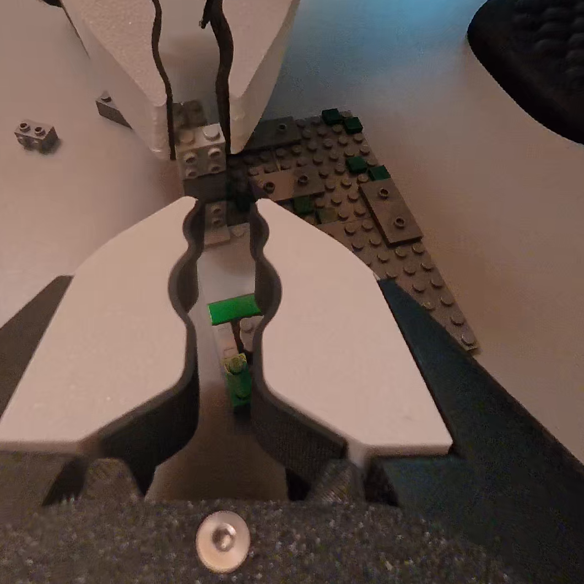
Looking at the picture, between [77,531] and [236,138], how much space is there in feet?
0.381

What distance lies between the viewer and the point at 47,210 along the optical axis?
182 mm

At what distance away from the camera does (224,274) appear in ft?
0.601

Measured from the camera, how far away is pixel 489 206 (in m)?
0.218

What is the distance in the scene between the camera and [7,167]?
188 millimetres

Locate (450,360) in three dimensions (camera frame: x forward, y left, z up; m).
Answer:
(0.084, -0.026, -0.011)

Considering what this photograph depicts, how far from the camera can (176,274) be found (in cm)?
9.3

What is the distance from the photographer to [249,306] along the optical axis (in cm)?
17.4

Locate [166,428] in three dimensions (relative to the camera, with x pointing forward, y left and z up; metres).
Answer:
(0.071, 0.020, -0.021)

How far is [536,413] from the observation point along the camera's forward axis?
0.594 ft

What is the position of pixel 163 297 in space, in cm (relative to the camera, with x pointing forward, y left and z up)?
(8.7, 2.6, -0.1)

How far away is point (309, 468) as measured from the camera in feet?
0.249

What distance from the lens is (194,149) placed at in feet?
0.444
